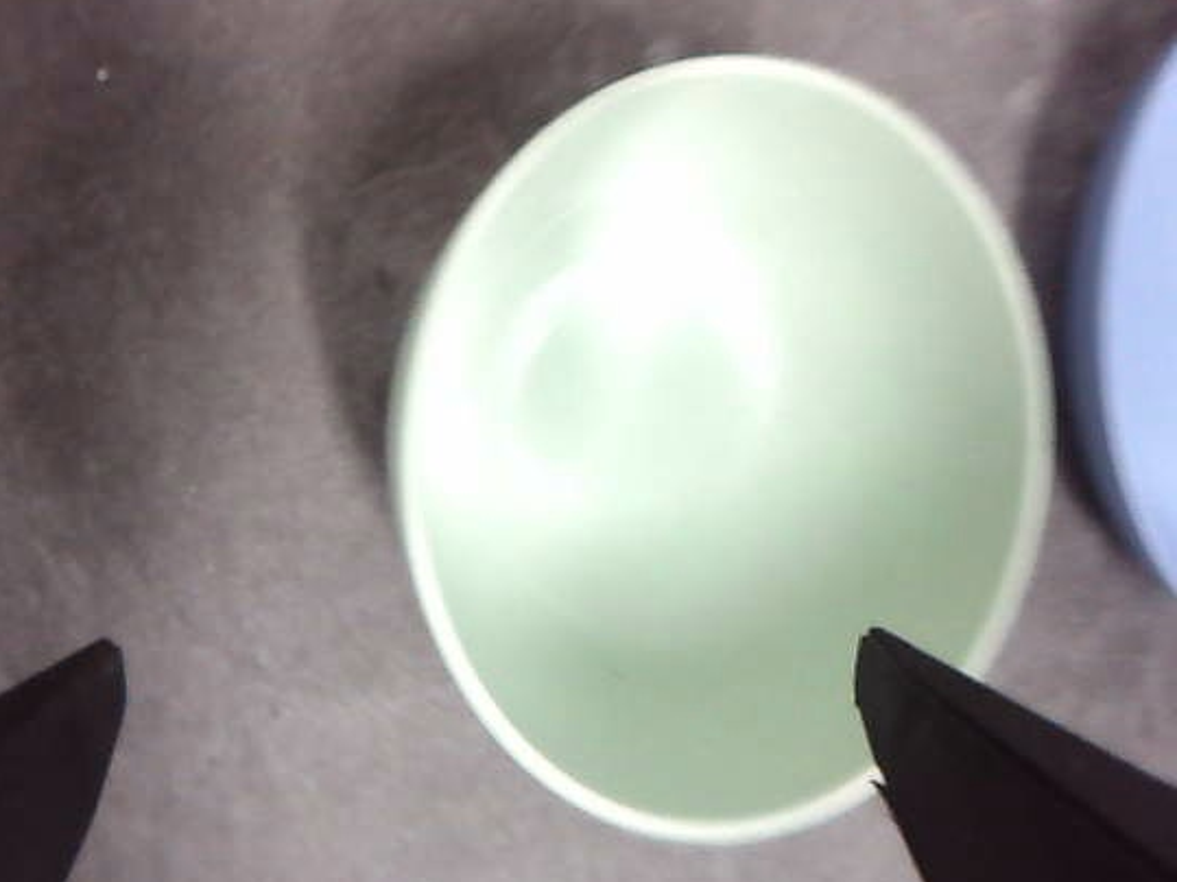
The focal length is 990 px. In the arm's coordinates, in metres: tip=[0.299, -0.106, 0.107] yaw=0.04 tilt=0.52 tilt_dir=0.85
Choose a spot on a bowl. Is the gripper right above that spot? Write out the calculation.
Bowl: pixel (719, 448)
Spot straight below the gripper: (420, 616)
Gap right in the picture ≈ 0.085 m
Gap up in the picture ≈ 0.025 m
Picture right, in the arm's axes = (cos(yaw), sin(yaw)) = (cos(0.04), sin(0.04)) = (0.999, 0.040)
Picture up, in the arm's axes = (-sin(yaw), cos(yaw)) = (-0.040, 0.999)
Move = gap right × picture right + gap up × picture up = 0.085 × (0.999, 0.040) + 0.025 × (-0.040, 0.999) = (0.084, 0.028) m
Goal = tip + move = (0.299, -0.106) + (0.084, 0.028) = (0.383, -0.078) m
Length of the move = √(0.084² + 0.028²) = 0.089 m
Lined up (within 0.02 m)? 0.089 ≥ 0.02, so no
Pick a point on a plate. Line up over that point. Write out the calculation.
Plate: pixel (1134, 359)
Spot straight below the gripper: (420, 616)
Gap right in the picture ≈ 0.220 m
Gap up in the picture ≈ 0.048 m
Picture right, in the arm's axes = (cos(yaw), sin(yaw)) = (cos(0.04), sin(0.04)) = (0.999, 0.040)
Picture up, in the arm's axes = (-sin(yaw), cos(yaw)) = (-0.040, 0.999)
Move = gap right × picture right + gap up × picture up = 0.220 × (0.999, 0.040) + 0.048 × (-0.040, 0.999) = (0.218, 0.057) m
Goal = tip + move = (0.299, -0.106) + (0.218, 0.057) = (0.517, -0.049) m
Length of the move = √(0.218² + 0.057²) = 0.225 m
Lined up before moving (within 0.02 m)? 0.225 ≥ 0.02, so no
